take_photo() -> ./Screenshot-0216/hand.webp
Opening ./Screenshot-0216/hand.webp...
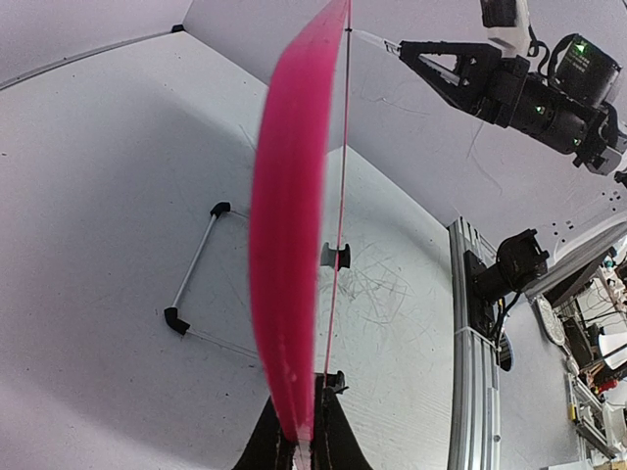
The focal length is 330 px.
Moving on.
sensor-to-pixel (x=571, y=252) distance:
417 millimeters.
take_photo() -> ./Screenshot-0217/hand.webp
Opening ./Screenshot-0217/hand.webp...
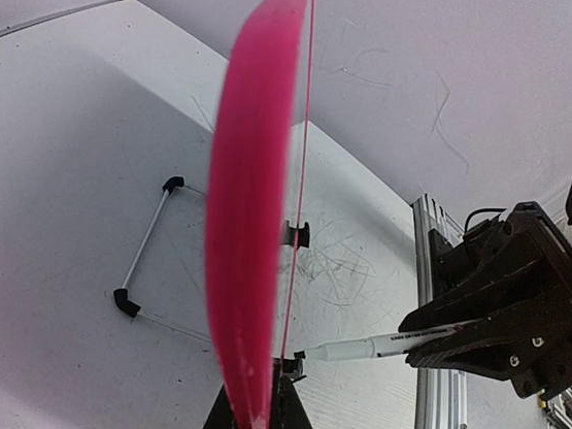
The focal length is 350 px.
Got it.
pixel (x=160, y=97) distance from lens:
429 millimeters.
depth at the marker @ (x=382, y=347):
140 millimeters.
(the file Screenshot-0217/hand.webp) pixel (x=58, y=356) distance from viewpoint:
200 millimeters.
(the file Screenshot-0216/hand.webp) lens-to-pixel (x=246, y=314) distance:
307 millimeters.
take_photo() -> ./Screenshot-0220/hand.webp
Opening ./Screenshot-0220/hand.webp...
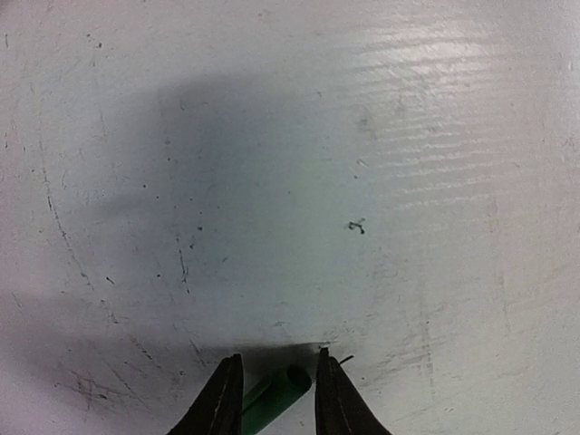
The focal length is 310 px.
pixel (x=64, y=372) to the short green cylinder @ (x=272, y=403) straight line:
118 millimeters.
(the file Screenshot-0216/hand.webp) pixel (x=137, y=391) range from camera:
211 millimeters.
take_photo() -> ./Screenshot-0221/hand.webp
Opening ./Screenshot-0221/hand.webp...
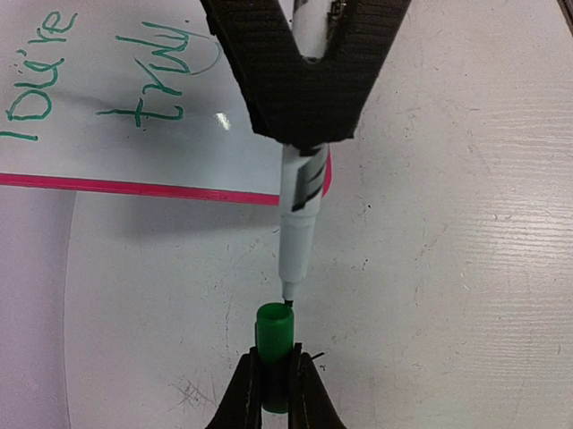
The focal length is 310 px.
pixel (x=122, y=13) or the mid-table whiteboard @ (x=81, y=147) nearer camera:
The mid-table whiteboard @ (x=81, y=147).
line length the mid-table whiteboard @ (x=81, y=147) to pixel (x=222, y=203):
156 millimeters.
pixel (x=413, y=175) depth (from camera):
201 millimeters.
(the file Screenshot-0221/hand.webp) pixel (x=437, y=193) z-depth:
191 millimeters.
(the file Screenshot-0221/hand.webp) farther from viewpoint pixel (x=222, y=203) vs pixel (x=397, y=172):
Pixel (x=222, y=203).
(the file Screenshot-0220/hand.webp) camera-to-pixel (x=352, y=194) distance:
75 millimeters.
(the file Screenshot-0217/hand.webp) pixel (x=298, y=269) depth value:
398 millimeters.
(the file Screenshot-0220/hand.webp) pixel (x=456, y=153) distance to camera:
69 millimeters.
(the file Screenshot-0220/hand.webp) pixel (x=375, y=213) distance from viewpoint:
76 millimeters.
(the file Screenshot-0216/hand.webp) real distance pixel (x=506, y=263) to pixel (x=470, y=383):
216 millimeters.
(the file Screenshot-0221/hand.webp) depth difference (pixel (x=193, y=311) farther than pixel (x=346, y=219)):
61 millimeters.
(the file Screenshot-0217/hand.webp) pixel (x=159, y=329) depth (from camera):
262 millimeters.
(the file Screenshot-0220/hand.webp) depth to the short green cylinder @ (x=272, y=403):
92 millimeters.
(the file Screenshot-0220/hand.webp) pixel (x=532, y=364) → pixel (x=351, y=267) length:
101 millimeters.
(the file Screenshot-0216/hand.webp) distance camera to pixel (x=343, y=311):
375 millimeters.
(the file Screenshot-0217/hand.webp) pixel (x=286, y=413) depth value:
72 millimeters.
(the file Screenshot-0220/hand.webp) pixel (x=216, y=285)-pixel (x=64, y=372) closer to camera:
Pixel (x=216, y=285).
